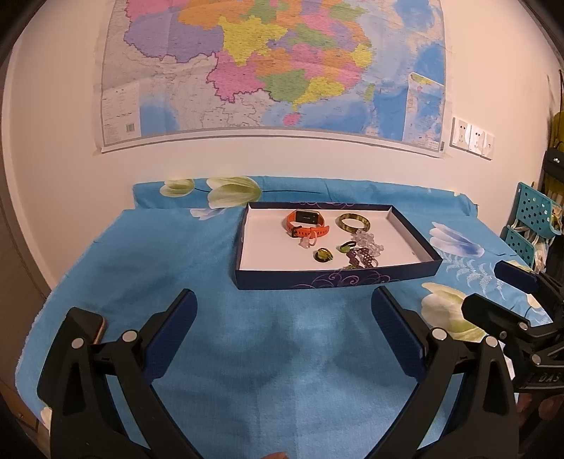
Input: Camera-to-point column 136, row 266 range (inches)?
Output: 10.4
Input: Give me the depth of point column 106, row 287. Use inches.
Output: 8.6
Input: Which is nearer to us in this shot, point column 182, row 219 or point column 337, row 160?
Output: point column 182, row 219
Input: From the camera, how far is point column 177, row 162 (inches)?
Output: 17.6
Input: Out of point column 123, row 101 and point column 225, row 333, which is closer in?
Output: point column 225, row 333
